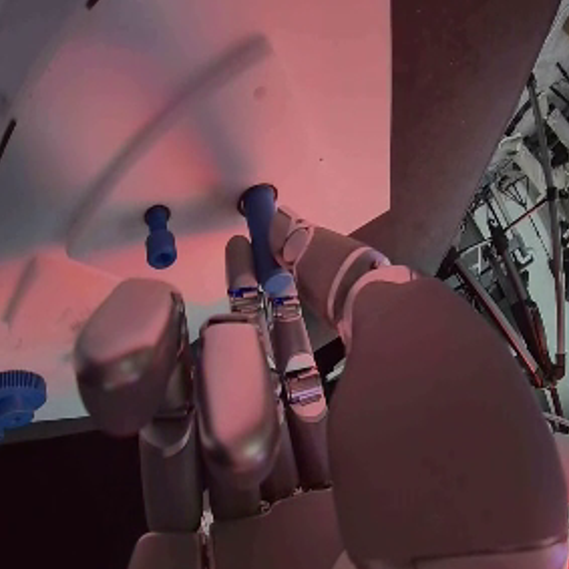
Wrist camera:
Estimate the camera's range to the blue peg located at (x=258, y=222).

12.8 centimetres or so.

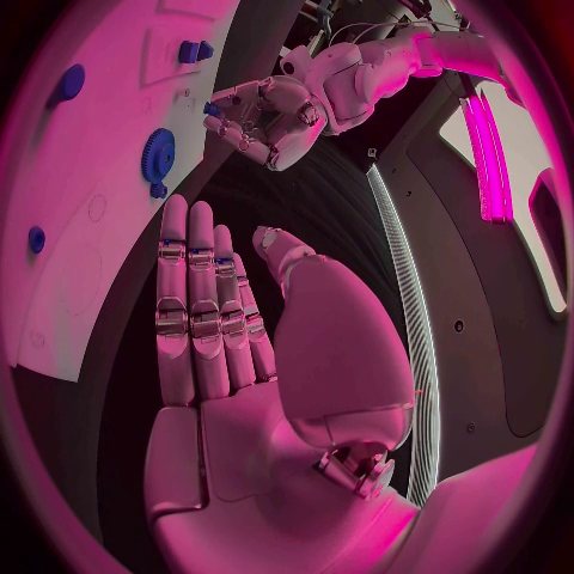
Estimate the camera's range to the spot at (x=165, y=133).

13.6 centimetres or so.

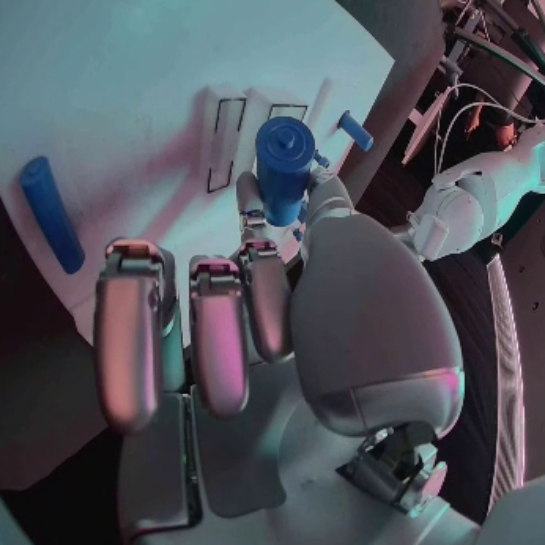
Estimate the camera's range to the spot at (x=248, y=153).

13.6 centimetres or so.

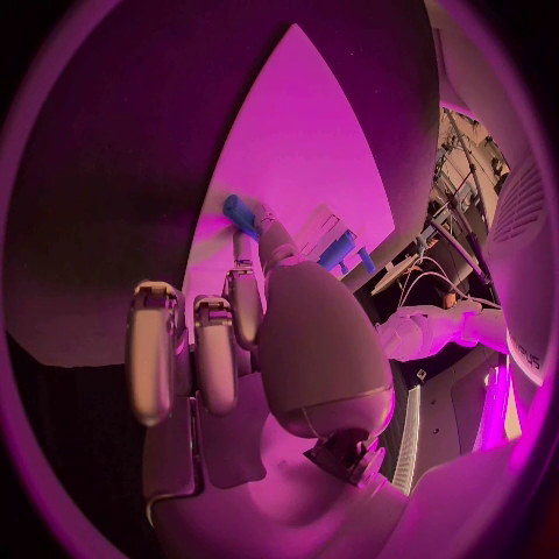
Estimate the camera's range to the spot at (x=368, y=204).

18.4 centimetres or so.

